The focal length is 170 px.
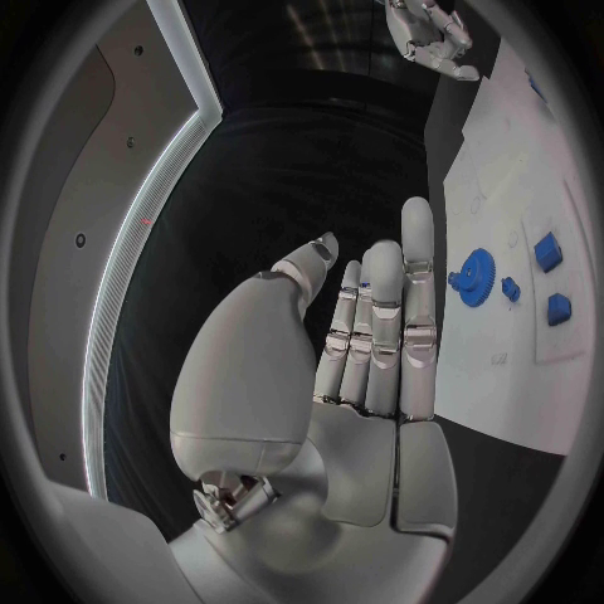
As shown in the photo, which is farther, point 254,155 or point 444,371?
point 254,155

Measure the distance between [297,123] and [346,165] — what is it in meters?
0.477

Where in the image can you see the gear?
(476, 278)

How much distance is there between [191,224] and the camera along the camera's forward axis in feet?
2.782

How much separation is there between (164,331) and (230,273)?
48.7 cm

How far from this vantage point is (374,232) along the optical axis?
61.1cm

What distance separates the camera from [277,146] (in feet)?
2.714

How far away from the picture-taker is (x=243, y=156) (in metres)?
0.886

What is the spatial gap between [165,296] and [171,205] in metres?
0.669

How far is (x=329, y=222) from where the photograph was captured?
0.632m

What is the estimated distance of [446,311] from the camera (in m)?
0.228

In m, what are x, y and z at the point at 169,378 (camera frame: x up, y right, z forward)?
(-0.301, -0.665, 0.654)

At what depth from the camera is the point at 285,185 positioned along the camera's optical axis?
0.727 meters

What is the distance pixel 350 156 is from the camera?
2.317ft

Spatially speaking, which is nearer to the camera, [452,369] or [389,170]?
[452,369]

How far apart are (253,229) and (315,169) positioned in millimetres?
371

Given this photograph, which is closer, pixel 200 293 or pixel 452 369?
pixel 452 369

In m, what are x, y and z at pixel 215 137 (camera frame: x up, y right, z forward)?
(1.150, -0.770, 1.105)
